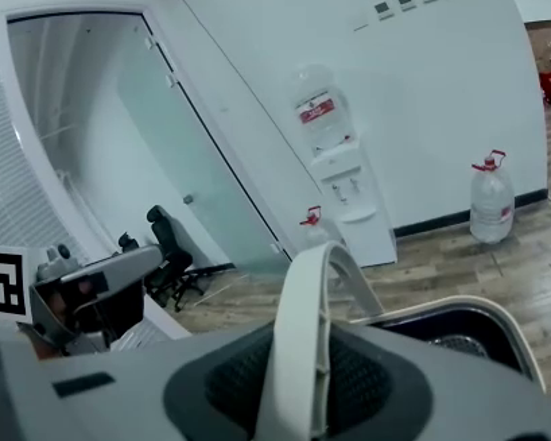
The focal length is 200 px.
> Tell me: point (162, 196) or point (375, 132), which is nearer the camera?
Point (375, 132).
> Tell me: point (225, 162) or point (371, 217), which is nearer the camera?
Point (371, 217).
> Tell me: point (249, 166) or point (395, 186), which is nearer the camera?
Point (395, 186).
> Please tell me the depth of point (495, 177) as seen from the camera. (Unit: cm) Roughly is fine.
69 centimetres.
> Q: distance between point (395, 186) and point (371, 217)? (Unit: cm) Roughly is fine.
33 centimetres.
